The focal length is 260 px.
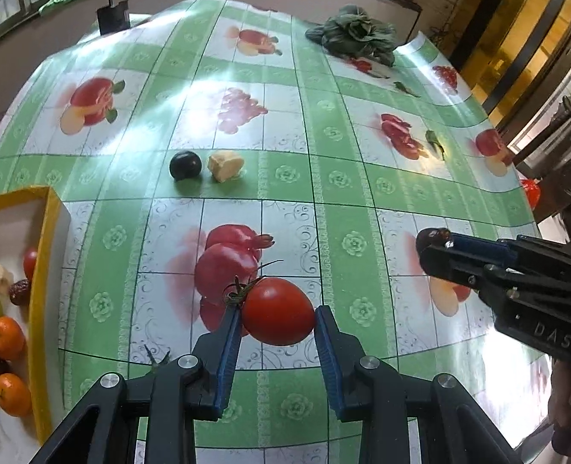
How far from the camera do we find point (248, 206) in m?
0.221

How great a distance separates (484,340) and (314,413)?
0.196 metres

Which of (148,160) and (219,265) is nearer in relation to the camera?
(219,265)

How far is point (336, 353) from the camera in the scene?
0.273ft

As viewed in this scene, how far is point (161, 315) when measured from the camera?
0.167 m

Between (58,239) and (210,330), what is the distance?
0.153 m

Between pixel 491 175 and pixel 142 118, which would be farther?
pixel 491 175

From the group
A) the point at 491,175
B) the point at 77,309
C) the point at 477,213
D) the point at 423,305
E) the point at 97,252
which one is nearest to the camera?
the point at 77,309

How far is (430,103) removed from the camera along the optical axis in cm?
40.0

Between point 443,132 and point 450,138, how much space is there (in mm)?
16

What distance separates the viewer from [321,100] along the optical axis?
0.318m

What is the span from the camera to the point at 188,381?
6.7 cm

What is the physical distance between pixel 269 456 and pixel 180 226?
7.41 inches

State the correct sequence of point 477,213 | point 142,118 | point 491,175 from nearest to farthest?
point 142,118 → point 477,213 → point 491,175

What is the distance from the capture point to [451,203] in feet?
0.910

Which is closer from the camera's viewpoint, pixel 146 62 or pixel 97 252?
pixel 97 252

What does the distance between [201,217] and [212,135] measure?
99mm

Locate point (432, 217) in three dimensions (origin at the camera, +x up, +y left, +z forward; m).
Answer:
(0.018, -0.162, 0.259)

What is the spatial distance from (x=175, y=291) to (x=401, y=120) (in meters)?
0.365

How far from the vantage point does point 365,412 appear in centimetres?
6.2

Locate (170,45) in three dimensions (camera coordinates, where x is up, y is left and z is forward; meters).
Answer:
(0.281, 0.165, 0.292)

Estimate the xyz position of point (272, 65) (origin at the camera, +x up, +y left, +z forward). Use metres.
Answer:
(0.257, 0.017, 0.348)

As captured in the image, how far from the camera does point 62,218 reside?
0.170 m
